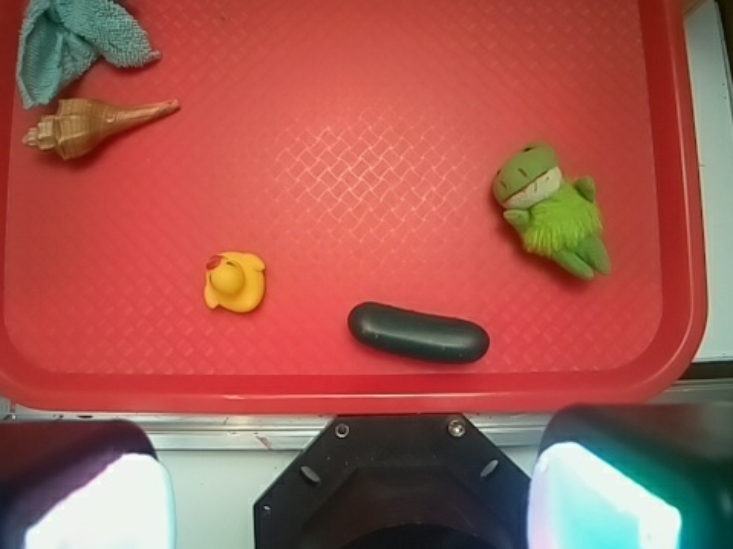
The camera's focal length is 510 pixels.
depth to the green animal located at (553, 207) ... 29.9 cm
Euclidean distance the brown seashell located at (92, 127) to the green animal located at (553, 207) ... 28.8 cm
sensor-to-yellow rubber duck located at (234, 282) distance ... 30.1 cm
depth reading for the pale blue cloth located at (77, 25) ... 31.0 cm
